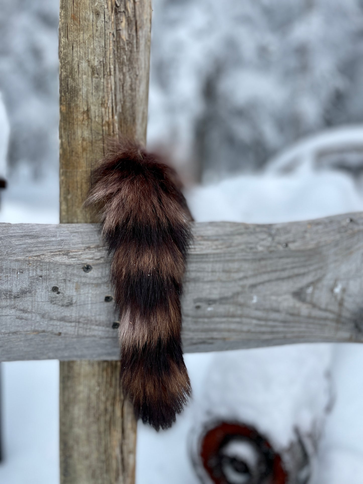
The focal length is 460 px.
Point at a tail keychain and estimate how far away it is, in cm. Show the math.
Pixel: (146, 275)
Opposite edges: (132, 144), (161, 426)
Span in the image = √((161 - 132)² + (426 - 144)²) = 283 px
Real span ≈ 27.5 cm
Depth = focal length · real span / span in the image = 460 · 27.5 / 283 = 44.7 cm
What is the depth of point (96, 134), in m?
0.498
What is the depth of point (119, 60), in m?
0.484
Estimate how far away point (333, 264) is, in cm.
53.7
